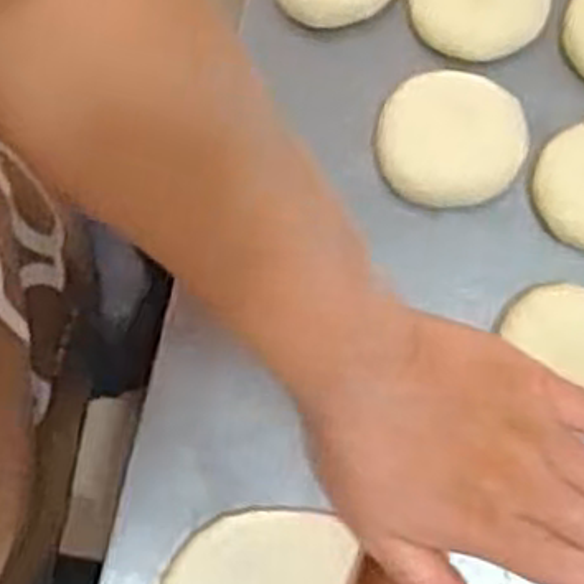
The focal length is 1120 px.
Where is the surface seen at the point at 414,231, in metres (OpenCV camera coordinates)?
(0.060, -0.029, 0.539)

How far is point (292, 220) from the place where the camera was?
1.279 feet

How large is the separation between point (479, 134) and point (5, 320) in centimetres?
23.5

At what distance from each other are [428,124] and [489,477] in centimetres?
17.0

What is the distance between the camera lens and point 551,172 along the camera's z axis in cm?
51.3

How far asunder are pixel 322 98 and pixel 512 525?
0.797ft

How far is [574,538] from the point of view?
43.7 cm

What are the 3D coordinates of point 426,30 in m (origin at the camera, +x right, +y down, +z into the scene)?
(0.065, -0.127, 0.536)

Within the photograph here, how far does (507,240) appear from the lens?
525mm

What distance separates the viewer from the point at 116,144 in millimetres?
346

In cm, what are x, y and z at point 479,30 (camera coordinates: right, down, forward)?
(9.0, -12.6, 52.6)

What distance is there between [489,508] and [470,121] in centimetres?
18.2

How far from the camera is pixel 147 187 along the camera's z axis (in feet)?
1.19

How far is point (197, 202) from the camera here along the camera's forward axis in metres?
0.37

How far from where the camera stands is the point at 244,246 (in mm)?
387

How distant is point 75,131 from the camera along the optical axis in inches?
13.43
